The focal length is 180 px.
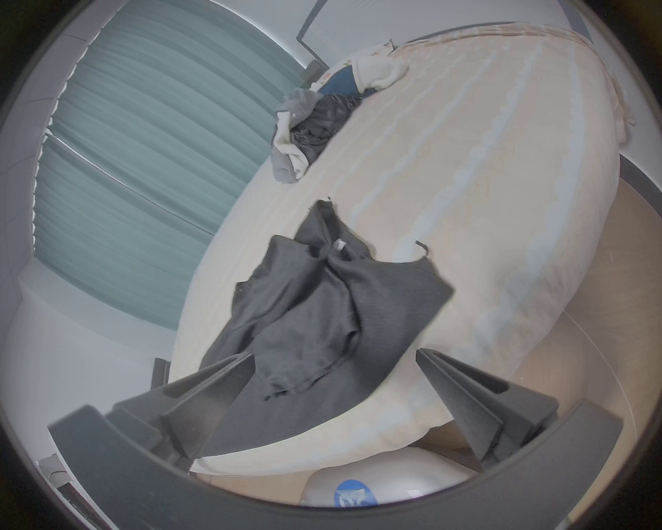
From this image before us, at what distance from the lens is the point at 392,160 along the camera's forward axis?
7.24 inches

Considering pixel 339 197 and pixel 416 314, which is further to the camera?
pixel 339 197

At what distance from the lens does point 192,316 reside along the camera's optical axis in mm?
679

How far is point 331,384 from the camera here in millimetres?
119

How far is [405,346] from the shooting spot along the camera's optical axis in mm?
99

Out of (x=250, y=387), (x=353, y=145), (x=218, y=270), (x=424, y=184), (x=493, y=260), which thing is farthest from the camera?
(x=218, y=270)

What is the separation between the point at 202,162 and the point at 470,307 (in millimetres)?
1816

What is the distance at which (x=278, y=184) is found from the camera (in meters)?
0.481

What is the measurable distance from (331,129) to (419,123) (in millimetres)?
249

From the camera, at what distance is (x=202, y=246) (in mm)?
1545

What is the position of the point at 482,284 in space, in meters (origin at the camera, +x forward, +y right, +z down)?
(0.085, 0.089, 0.012)

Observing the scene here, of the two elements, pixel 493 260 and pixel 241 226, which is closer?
pixel 493 260

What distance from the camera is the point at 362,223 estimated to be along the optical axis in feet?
0.577

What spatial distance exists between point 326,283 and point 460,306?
108mm

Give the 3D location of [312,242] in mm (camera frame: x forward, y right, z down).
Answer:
(189, -20, -24)

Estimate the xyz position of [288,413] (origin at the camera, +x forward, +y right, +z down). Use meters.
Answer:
(0.129, -0.038, 0.132)

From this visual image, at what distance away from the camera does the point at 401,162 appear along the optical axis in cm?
17.3

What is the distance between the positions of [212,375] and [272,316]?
0.128 metres

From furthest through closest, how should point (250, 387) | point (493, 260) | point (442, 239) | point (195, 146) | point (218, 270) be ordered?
point (195, 146)
point (218, 270)
point (250, 387)
point (442, 239)
point (493, 260)

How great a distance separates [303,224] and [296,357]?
0.474 ft

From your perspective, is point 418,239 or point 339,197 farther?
point 339,197

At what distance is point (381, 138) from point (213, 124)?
5.295ft

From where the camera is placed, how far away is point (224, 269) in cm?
50.5
